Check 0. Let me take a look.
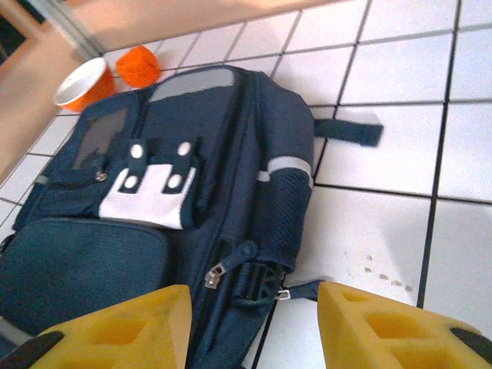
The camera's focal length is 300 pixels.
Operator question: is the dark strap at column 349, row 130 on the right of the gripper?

yes

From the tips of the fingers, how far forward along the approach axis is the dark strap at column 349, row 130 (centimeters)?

around 22 cm

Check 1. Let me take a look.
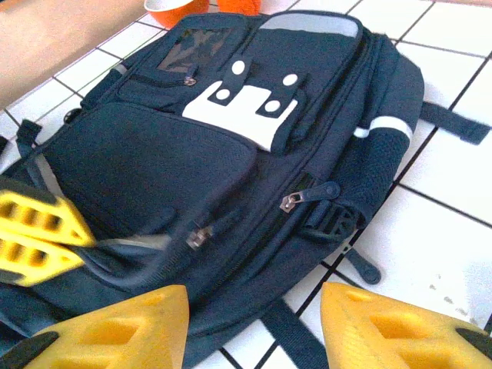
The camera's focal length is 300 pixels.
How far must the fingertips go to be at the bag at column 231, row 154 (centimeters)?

around 16 cm

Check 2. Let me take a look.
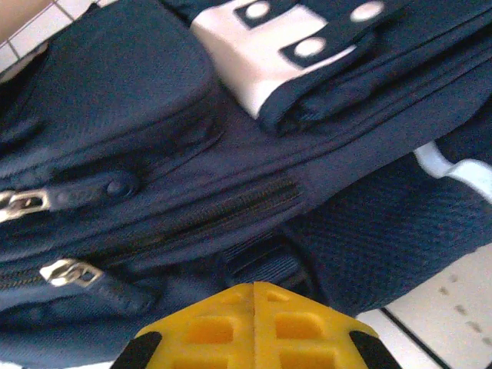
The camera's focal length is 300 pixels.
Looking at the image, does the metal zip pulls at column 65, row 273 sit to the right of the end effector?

no

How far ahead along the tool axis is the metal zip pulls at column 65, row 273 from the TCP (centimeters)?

around 1 cm

